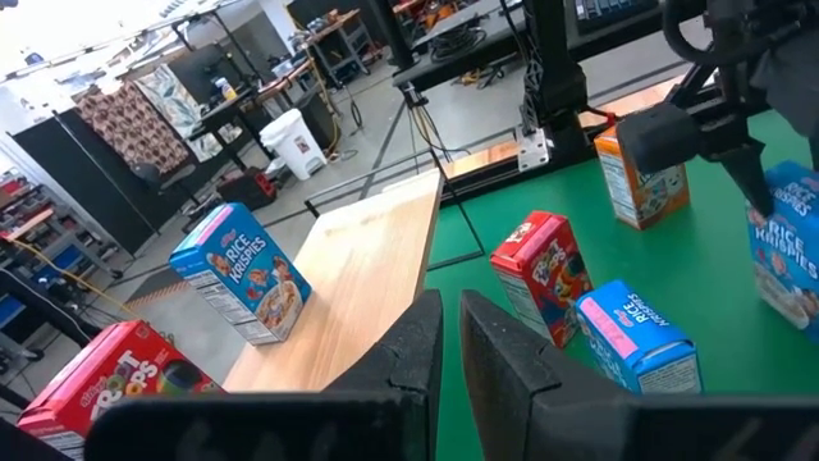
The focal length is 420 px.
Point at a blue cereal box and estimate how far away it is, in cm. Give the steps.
Pixel: (228, 260)
Edges: (197, 225), (295, 321)
Span in pixels = √((295 − 197)² + (321 − 225)²) = 137 px
Physical span ≈ 12.9 cm
Distance = focal length × physical span ÷ span in pixels = 420 × 12.9 ÷ 137 = 39.5 cm
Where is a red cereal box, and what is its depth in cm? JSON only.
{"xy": [535, 260], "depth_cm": 37.1}
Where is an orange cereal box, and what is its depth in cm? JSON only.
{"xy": [649, 196], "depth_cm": 47.3}
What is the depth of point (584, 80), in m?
0.586
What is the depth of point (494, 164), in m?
0.760
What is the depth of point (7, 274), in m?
2.369
